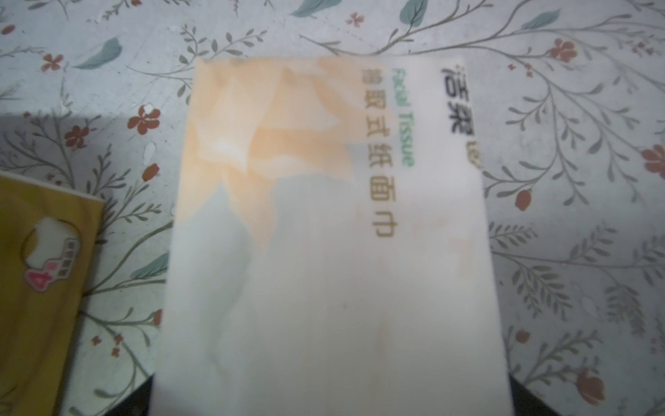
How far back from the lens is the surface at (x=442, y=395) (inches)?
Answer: 2.0
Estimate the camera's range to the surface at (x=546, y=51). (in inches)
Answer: 5.5
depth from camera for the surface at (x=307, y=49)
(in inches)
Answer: 5.5
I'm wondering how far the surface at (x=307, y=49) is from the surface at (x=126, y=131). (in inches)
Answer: 4.3
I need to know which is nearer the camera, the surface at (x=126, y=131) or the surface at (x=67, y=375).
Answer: surface at (x=67, y=375)
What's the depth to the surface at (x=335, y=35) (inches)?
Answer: 5.6
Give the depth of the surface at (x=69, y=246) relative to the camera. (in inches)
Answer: 3.9
